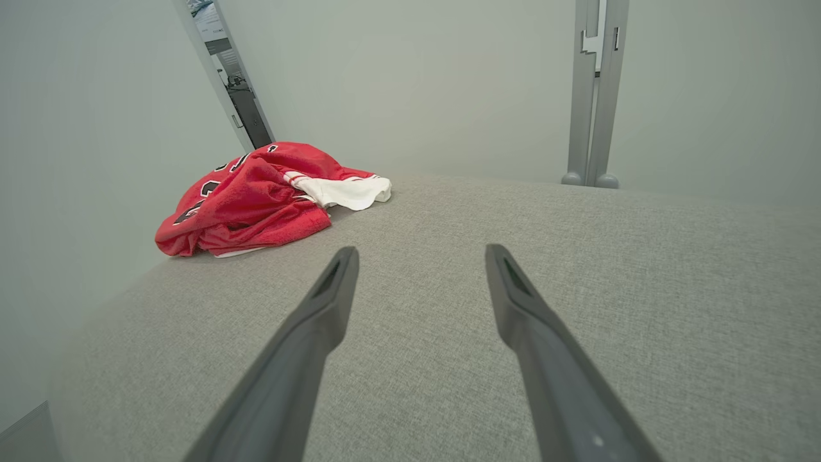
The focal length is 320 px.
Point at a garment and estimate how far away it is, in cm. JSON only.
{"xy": [256, 198], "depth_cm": 35.7}
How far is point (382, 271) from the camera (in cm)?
29.5
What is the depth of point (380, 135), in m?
0.875
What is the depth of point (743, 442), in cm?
13.6
